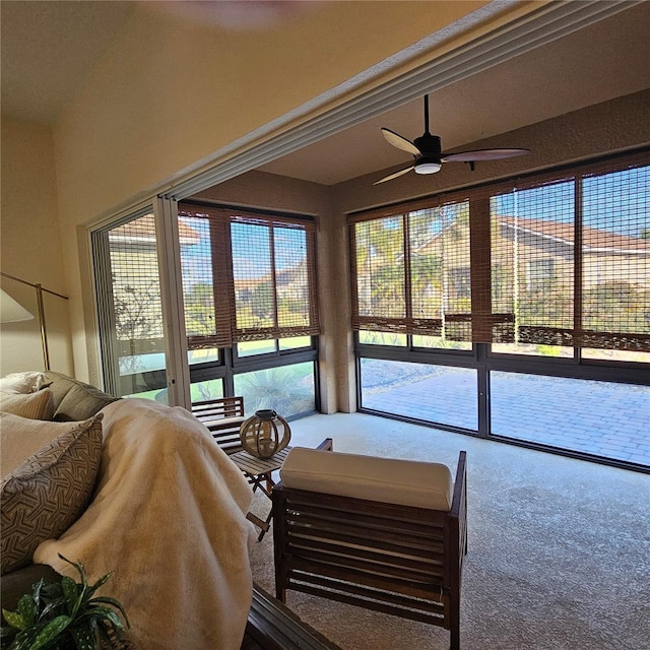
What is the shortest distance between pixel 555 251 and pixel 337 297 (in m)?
2.42

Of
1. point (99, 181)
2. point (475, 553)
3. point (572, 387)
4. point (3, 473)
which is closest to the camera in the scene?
point (3, 473)

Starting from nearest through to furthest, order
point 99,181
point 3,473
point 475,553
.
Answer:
point 3,473
point 475,553
point 99,181

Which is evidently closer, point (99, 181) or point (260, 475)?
point (260, 475)

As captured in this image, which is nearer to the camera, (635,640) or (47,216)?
(635,640)

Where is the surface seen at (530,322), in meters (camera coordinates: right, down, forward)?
(1.78, -0.02, 3.49)

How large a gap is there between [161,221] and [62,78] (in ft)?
4.75

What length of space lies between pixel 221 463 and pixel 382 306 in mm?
3345

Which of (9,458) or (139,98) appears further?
(139,98)

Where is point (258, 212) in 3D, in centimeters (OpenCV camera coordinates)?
(-71, -120, 432)

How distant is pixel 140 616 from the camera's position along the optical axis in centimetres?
113

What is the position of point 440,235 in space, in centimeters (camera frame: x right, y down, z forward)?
(114, -89, 401)

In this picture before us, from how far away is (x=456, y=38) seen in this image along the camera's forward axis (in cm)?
106

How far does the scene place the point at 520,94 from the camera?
275 centimetres

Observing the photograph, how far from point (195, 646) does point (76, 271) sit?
3206 millimetres

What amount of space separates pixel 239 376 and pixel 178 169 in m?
2.56

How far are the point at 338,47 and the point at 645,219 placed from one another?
109 inches

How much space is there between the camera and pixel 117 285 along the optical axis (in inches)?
122

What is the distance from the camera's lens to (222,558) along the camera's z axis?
1.36 meters

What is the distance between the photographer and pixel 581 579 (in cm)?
198

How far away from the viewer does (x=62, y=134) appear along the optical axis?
3453 mm

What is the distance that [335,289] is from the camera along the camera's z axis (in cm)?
498

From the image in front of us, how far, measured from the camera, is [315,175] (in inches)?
176
